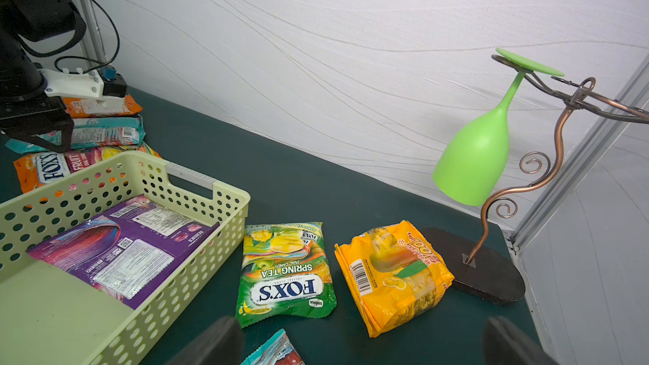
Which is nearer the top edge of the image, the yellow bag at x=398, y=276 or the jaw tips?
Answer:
The yellow bag at x=398, y=276.
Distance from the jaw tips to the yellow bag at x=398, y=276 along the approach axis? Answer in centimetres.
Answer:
22.8 centimetres.
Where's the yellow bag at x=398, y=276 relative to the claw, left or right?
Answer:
Right.
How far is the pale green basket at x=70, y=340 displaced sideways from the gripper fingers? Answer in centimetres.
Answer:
30.3 centimetres to the left.
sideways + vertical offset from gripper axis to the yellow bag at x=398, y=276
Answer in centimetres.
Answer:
6.0 centimetres to the right, 19.5 centimetres down.
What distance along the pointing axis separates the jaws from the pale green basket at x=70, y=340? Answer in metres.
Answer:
0.106 metres.
